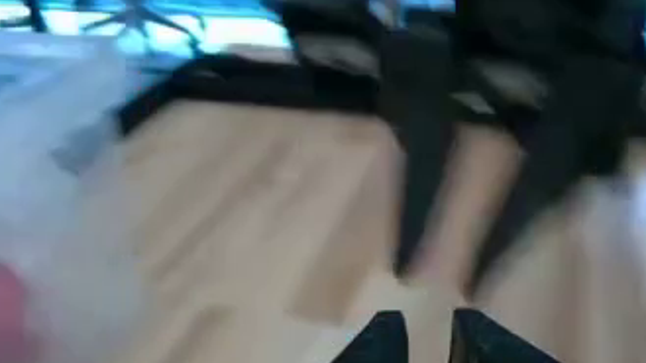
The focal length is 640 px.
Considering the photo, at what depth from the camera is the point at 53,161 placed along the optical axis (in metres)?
0.30

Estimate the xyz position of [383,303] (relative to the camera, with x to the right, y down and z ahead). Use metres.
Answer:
(0.038, 0.075, 0.382)

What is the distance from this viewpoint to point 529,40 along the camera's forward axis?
219mm

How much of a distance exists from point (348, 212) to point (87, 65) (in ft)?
0.75

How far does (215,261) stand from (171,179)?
13.0cm

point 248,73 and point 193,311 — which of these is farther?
point 248,73

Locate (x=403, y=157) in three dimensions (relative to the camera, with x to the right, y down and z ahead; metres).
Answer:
(0.028, -0.008, 0.217)

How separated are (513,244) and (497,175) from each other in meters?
0.33

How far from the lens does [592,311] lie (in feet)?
1.20

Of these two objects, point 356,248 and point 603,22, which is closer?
point 603,22

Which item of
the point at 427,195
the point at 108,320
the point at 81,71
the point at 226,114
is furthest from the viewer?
the point at 226,114

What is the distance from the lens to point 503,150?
1.812ft

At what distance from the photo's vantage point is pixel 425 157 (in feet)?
0.69

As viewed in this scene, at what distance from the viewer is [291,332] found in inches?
14.31

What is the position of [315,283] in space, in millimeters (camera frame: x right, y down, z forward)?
(-5, 65, 402)

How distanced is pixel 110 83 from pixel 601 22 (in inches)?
8.72

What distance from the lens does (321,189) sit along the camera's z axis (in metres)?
0.51

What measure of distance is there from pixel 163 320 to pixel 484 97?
24.1 cm

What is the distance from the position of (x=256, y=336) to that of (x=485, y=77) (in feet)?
0.68

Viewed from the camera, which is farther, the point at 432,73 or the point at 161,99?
the point at 161,99

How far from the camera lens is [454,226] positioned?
1.480 feet

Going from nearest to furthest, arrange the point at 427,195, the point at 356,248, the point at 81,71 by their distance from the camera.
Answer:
the point at 427,195, the point at 81,71, the point at 356,248

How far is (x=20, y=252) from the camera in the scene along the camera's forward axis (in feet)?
0.98
